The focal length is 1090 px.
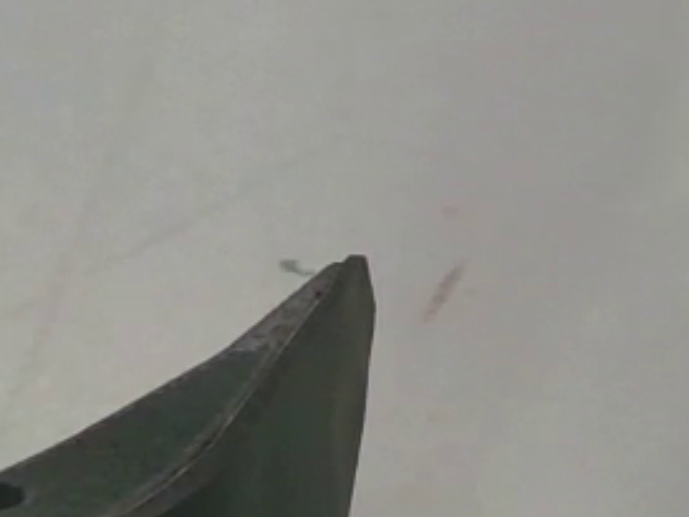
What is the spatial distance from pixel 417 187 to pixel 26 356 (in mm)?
140

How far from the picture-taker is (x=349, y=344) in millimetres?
136

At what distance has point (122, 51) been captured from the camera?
352 mm

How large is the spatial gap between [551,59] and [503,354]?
0.09 m

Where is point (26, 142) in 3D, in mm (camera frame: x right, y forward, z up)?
(-98, 365, 38)

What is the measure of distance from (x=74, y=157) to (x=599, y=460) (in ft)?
0.62

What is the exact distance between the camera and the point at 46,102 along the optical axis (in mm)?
361

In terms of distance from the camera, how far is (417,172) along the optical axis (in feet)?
1.10

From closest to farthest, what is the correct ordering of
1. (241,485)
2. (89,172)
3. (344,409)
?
(241,485)
(344,409)
(89,172)

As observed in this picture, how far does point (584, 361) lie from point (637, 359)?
0.054ft

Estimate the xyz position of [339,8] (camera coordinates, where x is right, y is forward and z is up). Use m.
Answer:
(-0.001, 0.332, 0.076)

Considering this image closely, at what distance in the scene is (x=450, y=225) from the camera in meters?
0.34

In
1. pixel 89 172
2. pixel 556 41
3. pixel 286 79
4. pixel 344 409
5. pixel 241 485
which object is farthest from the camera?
pixel 89 172

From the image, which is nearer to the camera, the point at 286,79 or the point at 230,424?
the point at 230,424

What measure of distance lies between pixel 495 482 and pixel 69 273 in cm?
15.1

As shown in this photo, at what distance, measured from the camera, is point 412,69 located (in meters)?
0.33

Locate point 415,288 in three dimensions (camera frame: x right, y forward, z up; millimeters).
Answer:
(23, 342, -9)

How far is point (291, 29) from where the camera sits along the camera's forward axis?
1.105ft

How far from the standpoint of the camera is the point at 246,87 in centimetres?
34.4

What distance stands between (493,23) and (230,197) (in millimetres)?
99

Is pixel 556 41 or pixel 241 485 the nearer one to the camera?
pixel 241 485

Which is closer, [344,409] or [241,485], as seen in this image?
[241,485]

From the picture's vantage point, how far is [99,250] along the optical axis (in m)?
0.37
